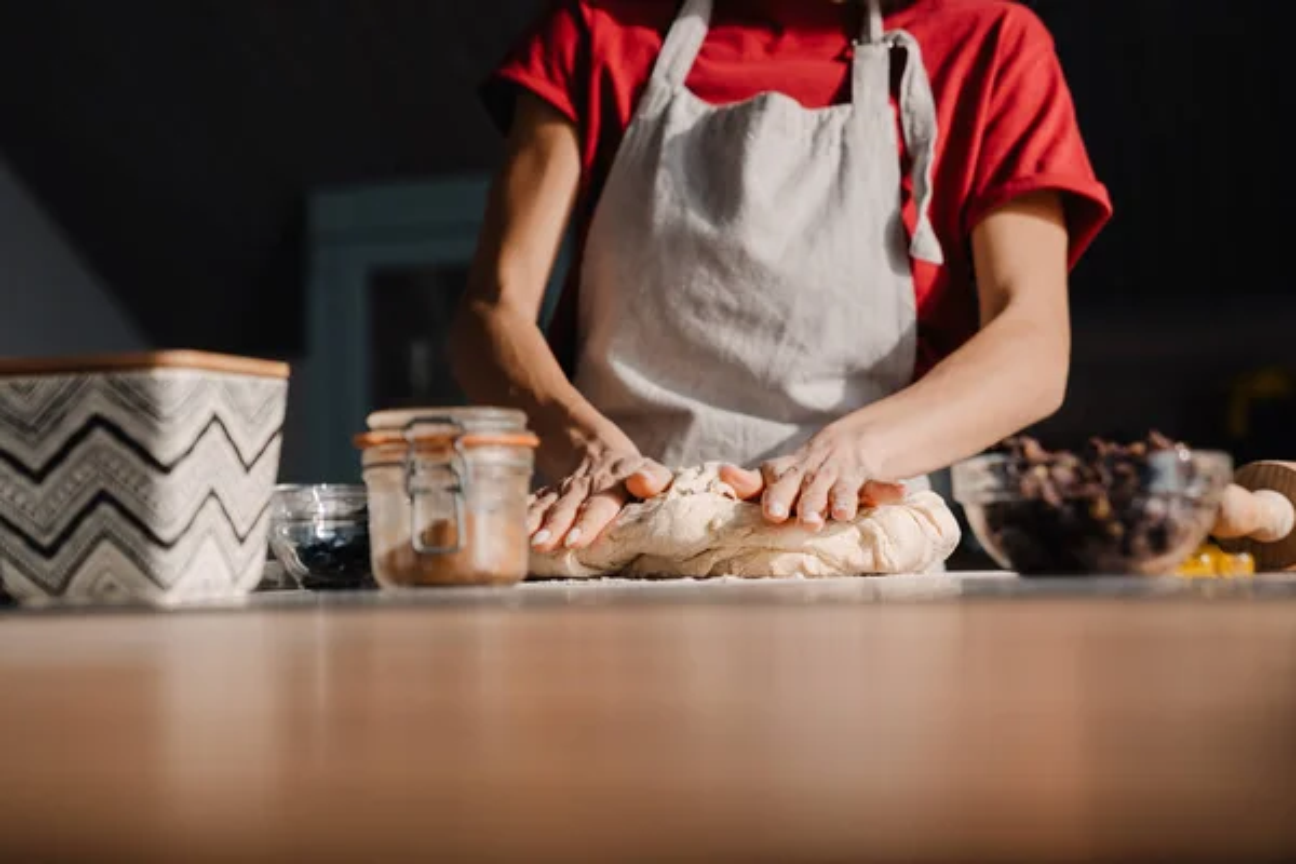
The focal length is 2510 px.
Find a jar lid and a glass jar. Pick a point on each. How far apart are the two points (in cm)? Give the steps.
Jar lid: pixel (441, 439), depth ≈ 138.6 cm
Glass jar: pixel (448, 495), depth ≈ 140.1 cm
Offset in the image plane ≈ 3.1 cm
Depth offset = 140.1 - 138.6 = 1.5 cm
Total distance = √(offset in the image plane² + depth offset²) = √(3.1² + 1.5²) = 3.4 cm
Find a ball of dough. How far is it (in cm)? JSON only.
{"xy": [752, 543], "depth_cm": 170.2}
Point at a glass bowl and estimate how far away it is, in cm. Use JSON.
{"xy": [1091, 510], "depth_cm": 147.3}
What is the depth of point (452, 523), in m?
1.40
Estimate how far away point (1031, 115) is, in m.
2.36
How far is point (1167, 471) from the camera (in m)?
1.48
